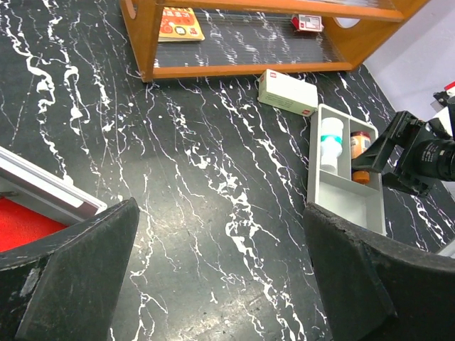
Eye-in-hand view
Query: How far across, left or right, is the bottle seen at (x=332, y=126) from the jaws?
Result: Right: 0.202 metres
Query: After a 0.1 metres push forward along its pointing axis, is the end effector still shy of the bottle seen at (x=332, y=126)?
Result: Yes
